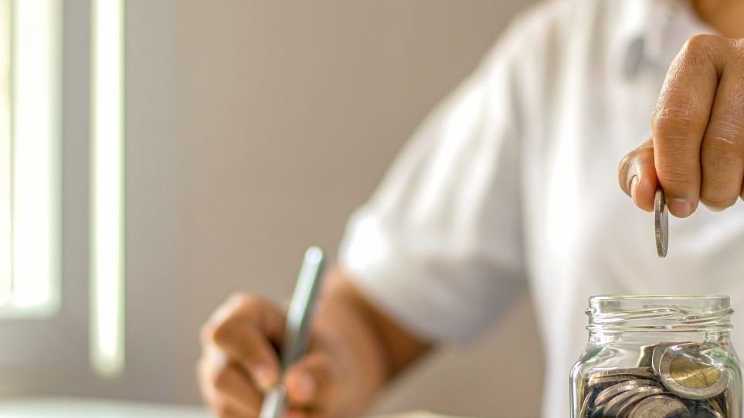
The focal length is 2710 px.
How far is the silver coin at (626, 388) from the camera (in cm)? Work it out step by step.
Edges: (594, 403), (653, 381)
Actual size ≈ 2.1 cm
Size in pixels = √((653 - 594)² + (403 - 381)²) = 63 px
Distance = focal length × actual size / size in pixels = 2710 × 2.1 / 63 = 90.3 cm
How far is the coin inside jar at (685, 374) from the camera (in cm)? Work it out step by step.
Edges: (654, 371), (729, 371)
Actual size ≈ 2.4 cm
Size in pixels = 729 - 654 = 75 px
Distance = focal length × actual size / size in pixels = 2710 × 2.4 / 75 = 86.7 cm
